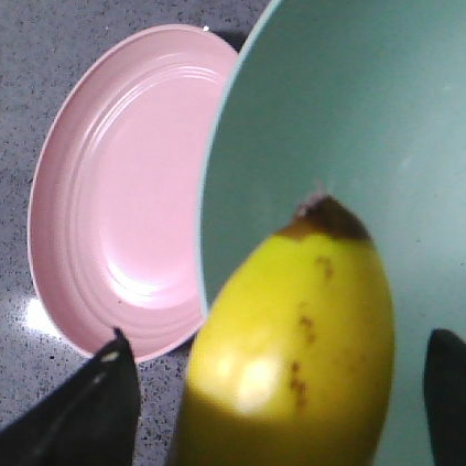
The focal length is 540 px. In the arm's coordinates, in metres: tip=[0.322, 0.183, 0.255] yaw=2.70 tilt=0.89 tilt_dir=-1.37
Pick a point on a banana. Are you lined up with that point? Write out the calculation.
Banana: at (282, 411)
Going straight down, the gripper lands at: (274, 372)
Error right in the picture ≈ 0.015 m
Error up in the picture ≈ -0.007 m
Picture right, in the arm's axes = (cos(yaw), sin(yaw)) = (cos(2.70), sin(2.70)) = (-0.904, 0.427)
Picture up, in the arm's axes = (-sin(yaw), cos(yaw)) = (-0.427, -0.904)
Move = error right × picture right + error up × picture up = 0.015 × (-0.904, 0.427) + (-0.007) × (-0.427, -0.904) = (-0.011, 0.013) m
Goal = tip + move = (0.322, 0.183) + (-0.011, 0.013) = (0.311, 0.196) m
Length of the move = √((-0.011)² + 0.013²) = 0.017 m
Lined up (within 0.02 m)? 0.017 < 0.02, so yes
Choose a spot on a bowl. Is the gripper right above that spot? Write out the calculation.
Bowl: at (448, 103)
Going straight down, the gripper lands at: (274, 372)
Error right in the picture ≈ 0.016 m
Error up in the picture ≈ 0.106 m
Picture right, in the arm's axes = (cos(yaw), sin(yaw)) = (cos(2.70), sin(2.70)) = (-0.904, 0.427)
Picture up, in the arm's axes = (-sin(yaw), cos(yaw)) = (-0.427, -0.904)
Move = error right × picture right + error up × picture up = 0.016 × (-0.904, 0.427) + 0.106 × (-0.427, -0.904) = (-0.060, -0.089) m
Goal = tip + move = (0.322, 0.183) + (-0.060, -0.089) = (0.262, 0.094) m
Length of the move = √((-0.060)² + (-0.089)²) = 0.107 m
Lined up (within 0.02 m)? 0.107 ≥ 0.02, so no
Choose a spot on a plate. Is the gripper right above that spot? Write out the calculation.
Plate: at (114, 204)
Going straight down, the gripper lands at: (274, 372)
Error right in the picture ≈ -0.212 m
Error up in the picture ≈ 0.122 m
Picture right, in the arm's axes = (cos(yaw), sin(yaw)) = (cos(2.70), sin(2.70)) = (-0.904, 0.427)
Picture up, in the arm's axes = (-sin(yaw), cos(yaw)) = (-0.427, -0.904)
Move = error right × picture right + error up × picture up = -0.212 × (-0.904, 0.427) + 0.122 × (-0.427, -0.904) = (0.140, -0.201) m
Goal = tip + move = (0.322, 0.183) + (0.140, -0.201) = (0.462, -0.018) m
Length of the move = √(0.140² + (-0.201)²) = 0.245 m
Lined up (within 0.02 m)? 0.245 ≥ 0.02, so no
